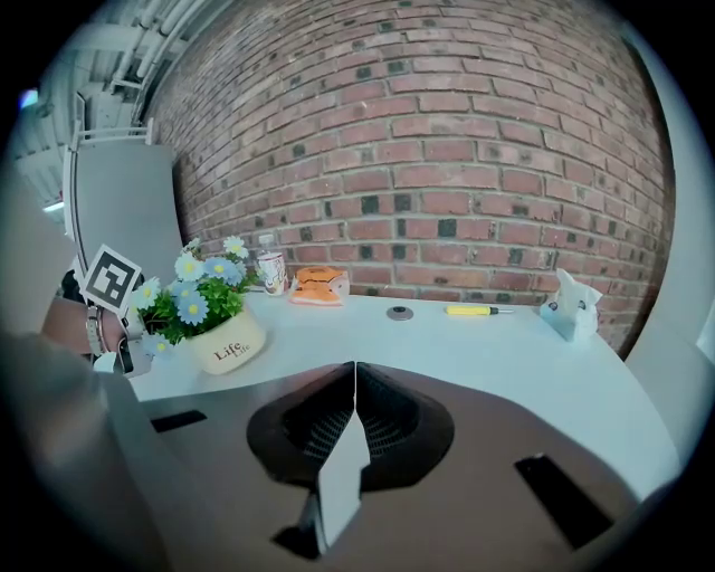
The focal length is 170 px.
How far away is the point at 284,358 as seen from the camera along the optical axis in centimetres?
25.5

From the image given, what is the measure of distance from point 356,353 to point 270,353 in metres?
0.151

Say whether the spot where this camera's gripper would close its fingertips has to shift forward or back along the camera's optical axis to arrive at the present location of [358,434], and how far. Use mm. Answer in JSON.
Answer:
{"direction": "forward", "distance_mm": 40}

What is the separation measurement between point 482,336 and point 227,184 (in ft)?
2.866

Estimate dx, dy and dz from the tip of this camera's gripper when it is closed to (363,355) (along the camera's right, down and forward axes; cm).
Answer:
(1.9, 6.0, 14.6)

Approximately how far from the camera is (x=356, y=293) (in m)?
0.484

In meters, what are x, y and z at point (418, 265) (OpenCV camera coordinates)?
(0.152, -0.046, 0.398)

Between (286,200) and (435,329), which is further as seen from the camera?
(286,200)

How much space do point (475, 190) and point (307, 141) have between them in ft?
1.389

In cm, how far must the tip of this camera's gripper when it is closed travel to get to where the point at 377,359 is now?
15.6

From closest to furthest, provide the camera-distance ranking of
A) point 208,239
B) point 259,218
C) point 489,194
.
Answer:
point 489,194 → point 259,218 → point 208,239

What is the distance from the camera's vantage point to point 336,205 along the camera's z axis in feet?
1.325

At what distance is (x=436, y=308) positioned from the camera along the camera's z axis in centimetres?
35.4

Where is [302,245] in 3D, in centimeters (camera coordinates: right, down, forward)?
(-16.1, -11.6, 48.4)

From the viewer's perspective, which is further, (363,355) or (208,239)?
(208,239)

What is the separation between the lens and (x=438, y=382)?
80 mm

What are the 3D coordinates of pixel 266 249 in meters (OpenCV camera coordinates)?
(-0.247, -0.095, 0.429)

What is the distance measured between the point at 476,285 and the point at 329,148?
49.9 centimetres

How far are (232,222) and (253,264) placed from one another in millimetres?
182

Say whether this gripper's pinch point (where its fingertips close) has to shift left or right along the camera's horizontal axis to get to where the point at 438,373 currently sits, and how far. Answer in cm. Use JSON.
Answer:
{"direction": "right", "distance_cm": 12.1}

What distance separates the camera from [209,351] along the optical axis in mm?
197

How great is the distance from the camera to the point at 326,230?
17.33 inches

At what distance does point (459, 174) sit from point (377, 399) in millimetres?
418

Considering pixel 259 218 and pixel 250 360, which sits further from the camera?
pixel 259 218

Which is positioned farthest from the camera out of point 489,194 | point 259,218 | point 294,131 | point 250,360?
point 259,218

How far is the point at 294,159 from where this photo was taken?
0.384 meters

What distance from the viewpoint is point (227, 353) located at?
0.215 meters
